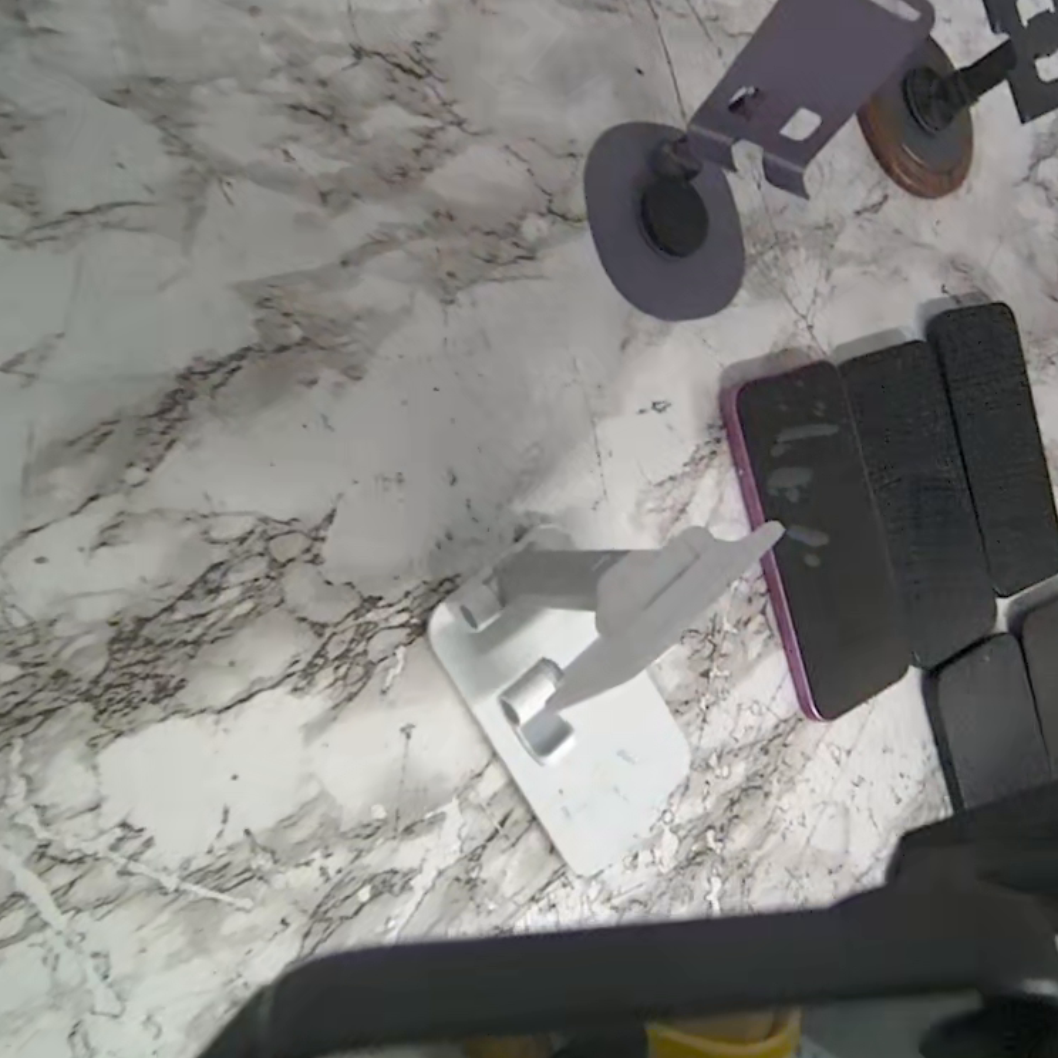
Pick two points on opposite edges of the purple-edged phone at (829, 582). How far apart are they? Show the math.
True size ≈ 14.4 cm
Edge pixels: (776, 374), (861, 703)
Apparent size = √((861 - 776)² + (703 - 374)²) = 340 px
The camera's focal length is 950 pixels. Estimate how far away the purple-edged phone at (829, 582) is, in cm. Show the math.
Distance = focal length · true size / apparent size = 950 · 14.4 / 340 = 40.2 cm
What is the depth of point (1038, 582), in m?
0.52
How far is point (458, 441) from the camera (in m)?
0.35
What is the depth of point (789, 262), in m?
0.46
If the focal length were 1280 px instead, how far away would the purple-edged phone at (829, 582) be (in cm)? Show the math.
Distance = focal length · true size / apparent size = 1280 · 14.4 / 340 = 54.2 cm
